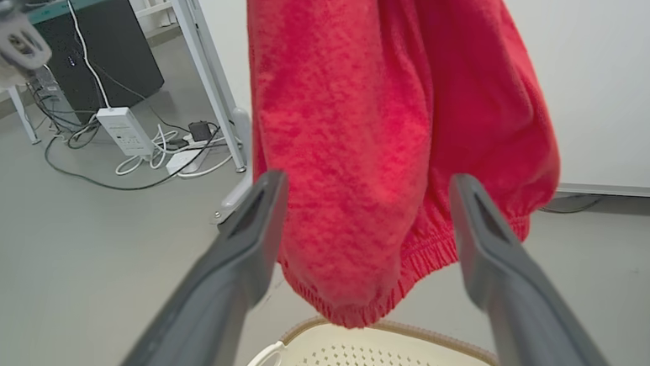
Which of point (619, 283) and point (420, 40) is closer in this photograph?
point (420, 40)

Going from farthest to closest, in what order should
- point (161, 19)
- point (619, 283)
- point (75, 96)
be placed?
point (161, 19) > point (75, 96) > point (619, 283)

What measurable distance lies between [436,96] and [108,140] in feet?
5.746

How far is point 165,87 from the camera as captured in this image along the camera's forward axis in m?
2.219

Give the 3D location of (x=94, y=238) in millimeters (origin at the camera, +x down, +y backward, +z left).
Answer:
(141, -1113, 587)

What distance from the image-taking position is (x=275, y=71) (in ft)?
0.450

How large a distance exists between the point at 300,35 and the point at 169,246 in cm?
96.1

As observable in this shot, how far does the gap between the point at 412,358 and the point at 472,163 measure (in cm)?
39.3

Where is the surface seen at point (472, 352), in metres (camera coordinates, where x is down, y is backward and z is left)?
(0.182, -0.428, -0.156)

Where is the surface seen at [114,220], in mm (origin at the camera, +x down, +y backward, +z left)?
(98, -1165, 563)

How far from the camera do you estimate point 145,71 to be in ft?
7.016

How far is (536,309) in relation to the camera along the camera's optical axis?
6.6 cm

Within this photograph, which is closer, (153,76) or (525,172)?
(525,172)

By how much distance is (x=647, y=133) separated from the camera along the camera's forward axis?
60.6cm

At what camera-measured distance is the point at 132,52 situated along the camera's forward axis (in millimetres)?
2051

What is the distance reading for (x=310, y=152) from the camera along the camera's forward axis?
140mm

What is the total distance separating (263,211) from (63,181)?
5.318ft

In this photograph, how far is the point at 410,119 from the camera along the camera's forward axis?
0.468 feet

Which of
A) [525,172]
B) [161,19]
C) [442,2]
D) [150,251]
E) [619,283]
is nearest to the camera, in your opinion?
[442,2]

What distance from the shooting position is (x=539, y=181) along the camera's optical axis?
0.542ft

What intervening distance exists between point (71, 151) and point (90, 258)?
791 mm

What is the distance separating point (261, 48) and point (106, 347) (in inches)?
32.79
